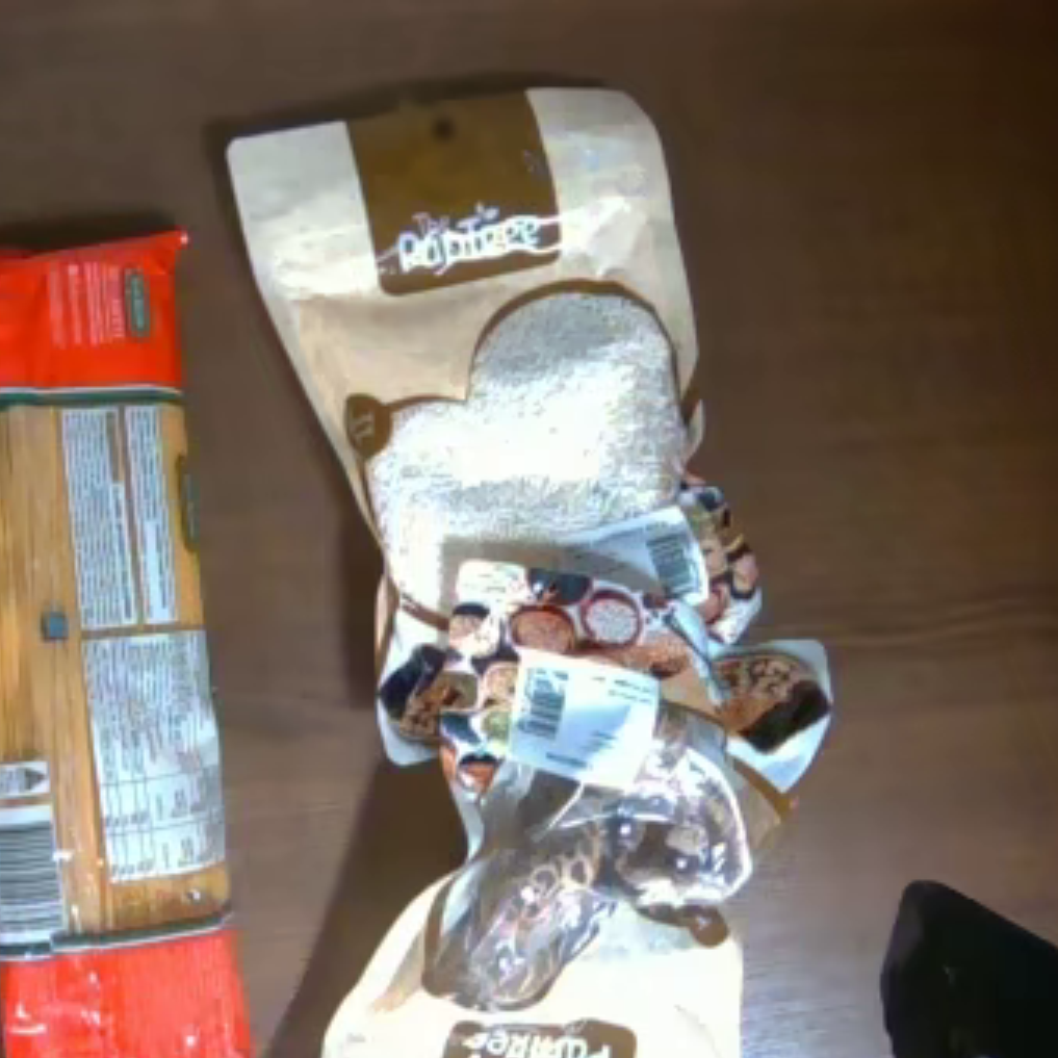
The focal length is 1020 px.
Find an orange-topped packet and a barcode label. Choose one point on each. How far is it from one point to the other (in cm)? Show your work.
Orange-topped packet: at (48, 326), depth ≈ 34.0 cm
Barcode label: at (20, 841), depth ≈ 33.0 cm
Offset across the image ≈ 17.1 cm
Depth offset = 34.0 − 33.0 = 1.0 cm
Distance = √(offset across the image² + depth offset²) = √(17.1² + 1.0²) = 17.1 cm
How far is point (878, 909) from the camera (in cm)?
39.9
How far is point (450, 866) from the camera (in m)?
0.380
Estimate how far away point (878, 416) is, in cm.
41.2
